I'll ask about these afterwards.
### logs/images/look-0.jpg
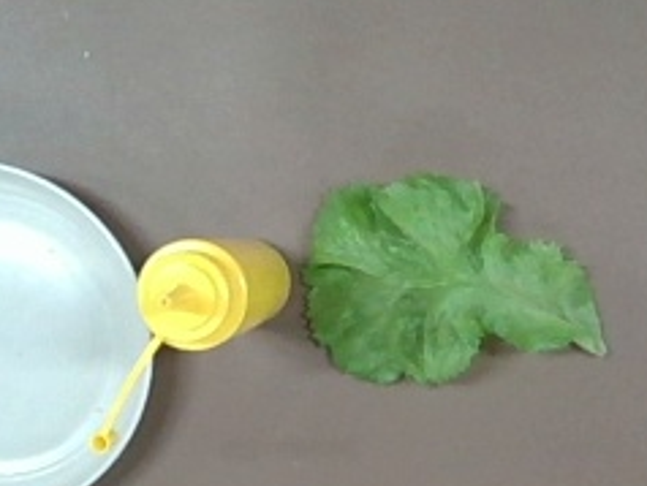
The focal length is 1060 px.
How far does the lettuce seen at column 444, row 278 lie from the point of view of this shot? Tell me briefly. 22.0 inches from the camera.
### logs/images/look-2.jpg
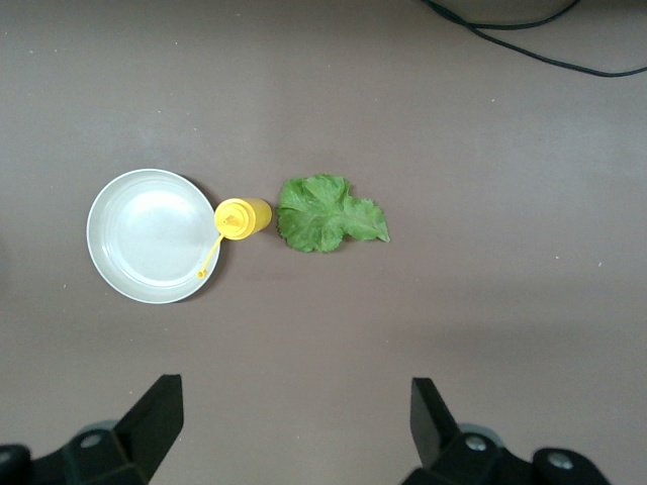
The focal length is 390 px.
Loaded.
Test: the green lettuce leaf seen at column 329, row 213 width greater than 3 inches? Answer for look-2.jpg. yes
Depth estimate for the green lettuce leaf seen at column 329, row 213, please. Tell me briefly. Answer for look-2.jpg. That's 21.9 inches.
